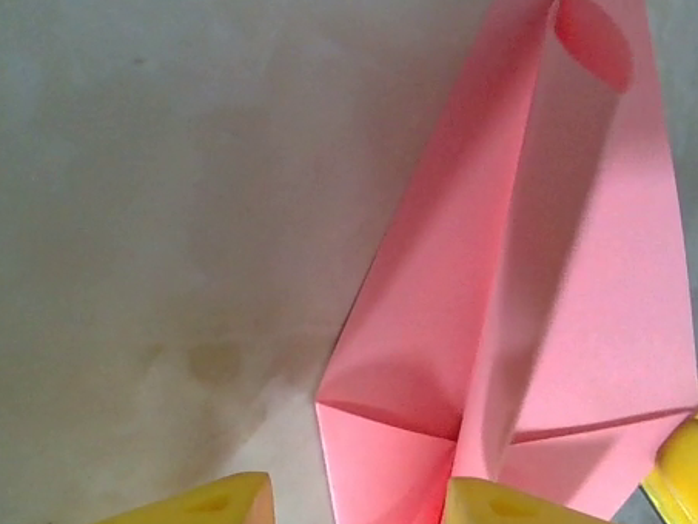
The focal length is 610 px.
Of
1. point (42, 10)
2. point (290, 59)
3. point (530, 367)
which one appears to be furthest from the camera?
point (530, 367)

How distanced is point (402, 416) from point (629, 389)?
0.053m

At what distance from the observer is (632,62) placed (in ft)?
0.374

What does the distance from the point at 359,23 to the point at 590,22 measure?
5.6 cm

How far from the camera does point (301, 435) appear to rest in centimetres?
10.8

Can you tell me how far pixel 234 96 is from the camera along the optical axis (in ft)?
0.267

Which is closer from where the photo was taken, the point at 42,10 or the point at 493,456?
the point at 42,10

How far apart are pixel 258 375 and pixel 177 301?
0.069ft

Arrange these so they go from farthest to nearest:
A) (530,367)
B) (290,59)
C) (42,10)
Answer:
(530,367) > (290,59) > (42,10)

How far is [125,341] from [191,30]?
4.0 centimetres

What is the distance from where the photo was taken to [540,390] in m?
0.124

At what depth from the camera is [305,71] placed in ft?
0.291

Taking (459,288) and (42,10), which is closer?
(42,10)

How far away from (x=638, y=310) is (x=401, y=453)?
2.29 inches

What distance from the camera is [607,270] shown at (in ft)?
0.395

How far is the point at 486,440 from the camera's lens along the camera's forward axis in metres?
0.124

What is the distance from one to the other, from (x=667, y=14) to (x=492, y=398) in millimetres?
129

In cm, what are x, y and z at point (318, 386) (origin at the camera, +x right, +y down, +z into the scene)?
(-0.5, 2.2, 10.8)

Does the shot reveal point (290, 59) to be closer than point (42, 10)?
No

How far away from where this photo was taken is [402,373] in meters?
0.120

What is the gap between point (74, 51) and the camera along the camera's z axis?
0.217 feet

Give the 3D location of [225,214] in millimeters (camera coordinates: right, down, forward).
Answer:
(-17, -6, 85)

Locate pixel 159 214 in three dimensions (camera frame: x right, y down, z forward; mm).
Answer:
(-24, -6, 78)
